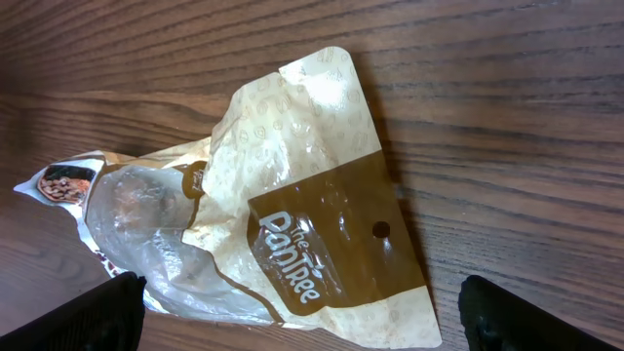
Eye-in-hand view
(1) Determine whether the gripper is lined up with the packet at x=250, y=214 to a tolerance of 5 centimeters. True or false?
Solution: True.
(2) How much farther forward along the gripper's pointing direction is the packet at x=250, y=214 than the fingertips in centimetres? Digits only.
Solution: 5.1
